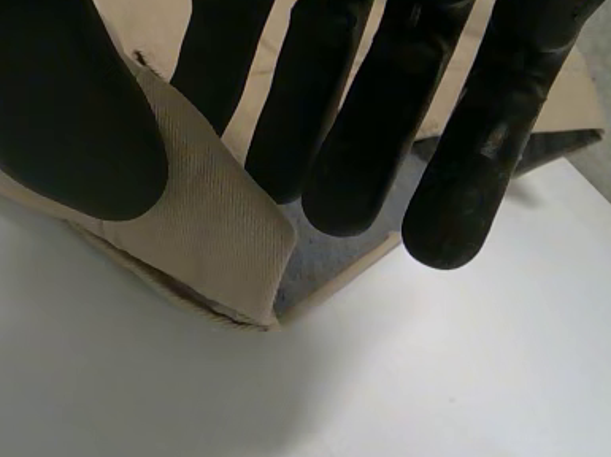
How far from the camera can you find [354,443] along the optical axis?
0.541 feet

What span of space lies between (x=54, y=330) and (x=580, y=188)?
531mm

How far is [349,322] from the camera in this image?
0.652 feet

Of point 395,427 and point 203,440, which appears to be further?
point 395,427

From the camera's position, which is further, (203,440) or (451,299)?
(451,299)

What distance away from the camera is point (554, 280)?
0.345 metres

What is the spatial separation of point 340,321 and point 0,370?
0.105 m

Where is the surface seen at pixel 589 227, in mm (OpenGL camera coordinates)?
(211, 0, -485)

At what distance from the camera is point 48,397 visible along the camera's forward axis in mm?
120

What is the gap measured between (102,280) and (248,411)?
47mm

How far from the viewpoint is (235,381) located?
0.503ft

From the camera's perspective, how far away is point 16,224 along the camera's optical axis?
5.57 inches

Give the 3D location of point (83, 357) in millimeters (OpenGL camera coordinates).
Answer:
(-48, -28, -130)

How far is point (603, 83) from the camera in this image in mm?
613

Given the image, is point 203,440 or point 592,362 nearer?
point 203,440

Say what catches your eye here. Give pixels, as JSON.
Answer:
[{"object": "shorts", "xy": [227, 215]}]

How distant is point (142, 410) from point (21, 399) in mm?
26

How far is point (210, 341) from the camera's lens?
156 millimetres
